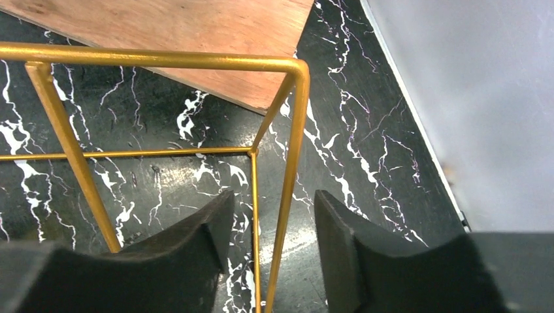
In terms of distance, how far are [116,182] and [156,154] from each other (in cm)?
4.7

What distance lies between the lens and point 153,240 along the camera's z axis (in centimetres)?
8.3

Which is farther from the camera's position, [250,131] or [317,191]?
[250,131]

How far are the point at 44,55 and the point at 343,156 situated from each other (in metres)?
0.272

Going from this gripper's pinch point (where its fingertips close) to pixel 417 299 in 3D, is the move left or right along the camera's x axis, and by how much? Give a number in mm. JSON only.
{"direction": "right", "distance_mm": 31}

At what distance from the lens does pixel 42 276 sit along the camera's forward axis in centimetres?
3.2

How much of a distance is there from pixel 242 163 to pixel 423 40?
0.811ft

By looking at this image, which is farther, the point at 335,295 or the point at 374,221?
the point at 374,221

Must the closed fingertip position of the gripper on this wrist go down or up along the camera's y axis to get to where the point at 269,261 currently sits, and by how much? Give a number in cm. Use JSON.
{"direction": "down", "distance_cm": 8.7}

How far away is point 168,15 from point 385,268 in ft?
1.042

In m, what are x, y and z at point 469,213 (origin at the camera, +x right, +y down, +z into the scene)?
(0.244, 0.069, 0.357)

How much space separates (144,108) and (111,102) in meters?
0.032

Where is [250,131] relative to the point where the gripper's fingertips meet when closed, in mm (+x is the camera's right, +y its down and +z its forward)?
(-21, -47, 152)

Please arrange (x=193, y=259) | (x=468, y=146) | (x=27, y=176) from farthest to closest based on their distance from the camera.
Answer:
1. (x=468, y=146)
2. (x=27, y=176)
3. (x=193, y=259)

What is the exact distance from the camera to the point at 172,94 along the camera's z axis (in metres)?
0.292

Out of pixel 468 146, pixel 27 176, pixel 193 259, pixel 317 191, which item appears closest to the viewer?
pixel 193 259

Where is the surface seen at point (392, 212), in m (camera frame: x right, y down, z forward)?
(0.129, 0.060, 0.316)

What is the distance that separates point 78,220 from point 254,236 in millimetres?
168

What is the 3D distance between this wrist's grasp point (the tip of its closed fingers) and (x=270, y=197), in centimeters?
14.9

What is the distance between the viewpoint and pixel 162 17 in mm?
286

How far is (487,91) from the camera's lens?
27.2 cm

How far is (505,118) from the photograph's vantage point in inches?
10.42

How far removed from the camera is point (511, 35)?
0.230 meters

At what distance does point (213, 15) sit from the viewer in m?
0.295

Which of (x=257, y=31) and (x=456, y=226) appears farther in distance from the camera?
(x=456, y=226)

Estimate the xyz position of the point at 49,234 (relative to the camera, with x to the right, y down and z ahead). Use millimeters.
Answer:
(-212, 70, 260)

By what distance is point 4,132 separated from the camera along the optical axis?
26.3 centimetres
